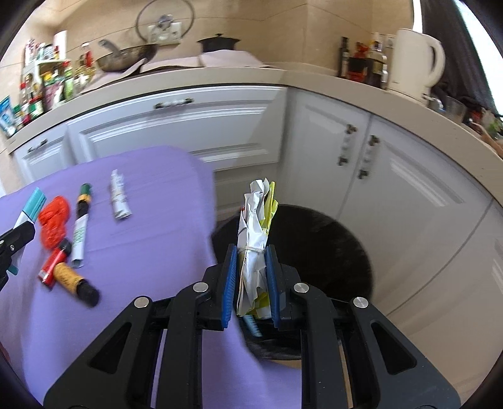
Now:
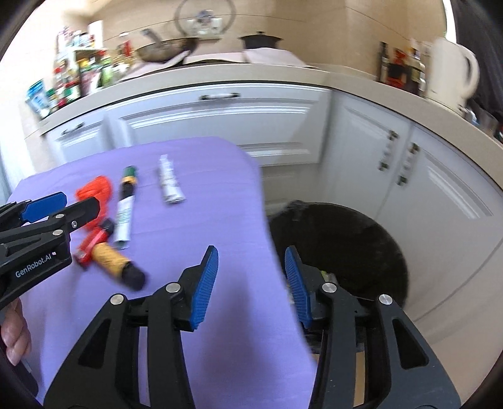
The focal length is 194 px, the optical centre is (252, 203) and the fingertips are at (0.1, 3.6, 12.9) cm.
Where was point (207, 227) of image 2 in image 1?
[153, 241]
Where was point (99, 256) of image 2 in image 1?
[59, 276]
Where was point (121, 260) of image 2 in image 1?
[75, 279]
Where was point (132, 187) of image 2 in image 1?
[87, 205]
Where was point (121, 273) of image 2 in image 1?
[76, 291]
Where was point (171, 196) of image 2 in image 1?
[120, 212]
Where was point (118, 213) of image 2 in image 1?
[74, 232]
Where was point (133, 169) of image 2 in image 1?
[88, 187]
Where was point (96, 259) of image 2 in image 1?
[57, 279]
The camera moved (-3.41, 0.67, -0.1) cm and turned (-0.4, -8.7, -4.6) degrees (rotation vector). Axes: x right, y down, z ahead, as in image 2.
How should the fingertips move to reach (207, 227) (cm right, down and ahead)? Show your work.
Match in image 1: (153, 241)
Lens distortion: too large to triangulate
Depth ≈ 20.5 cm
Right of the camera ≈ -4.9 cm
Down from the camera ≈ 2.6 cm
From the fingertips = (right, down, depth) - fingertips = (-4.9, 2.6, 20.5) - (0.1, 3.6, 12.9) = (-5.0, -1.0, 7.6) cm
Between the fingers? no
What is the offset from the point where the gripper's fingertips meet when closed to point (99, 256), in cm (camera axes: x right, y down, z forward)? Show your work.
Match in image 1: (59, 276)
Lens distortion: too large to triangulate
Depth ≈ 14.4 cm
Right of the camera ≈ -15.3 cm
Down from the camera ≈ 5.3 cm
From the fingertips = (right, down, depth) - fingertips = (-15.3, 5.3, 14.4) - (0.1, 3.6, 12.9) = (-15.4, 1.7, 1.5) cm
Between the fingers? no
